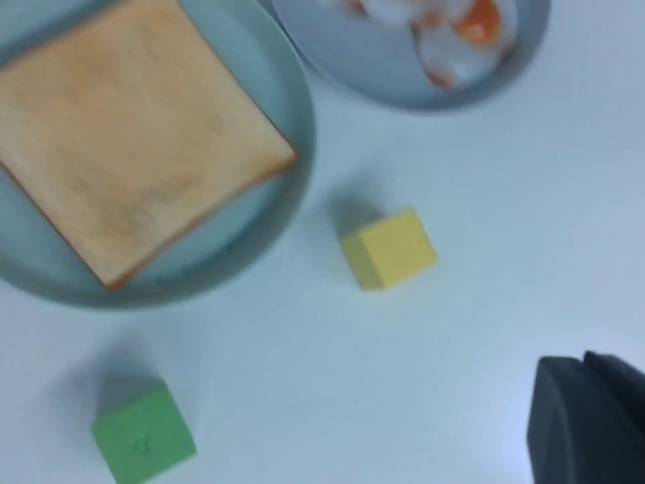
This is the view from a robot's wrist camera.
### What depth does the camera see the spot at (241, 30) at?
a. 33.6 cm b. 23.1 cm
a

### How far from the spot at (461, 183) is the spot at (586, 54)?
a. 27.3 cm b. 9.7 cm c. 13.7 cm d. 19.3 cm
c

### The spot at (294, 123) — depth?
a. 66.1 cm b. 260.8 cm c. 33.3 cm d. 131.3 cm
c

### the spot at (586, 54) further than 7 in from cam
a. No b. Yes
b

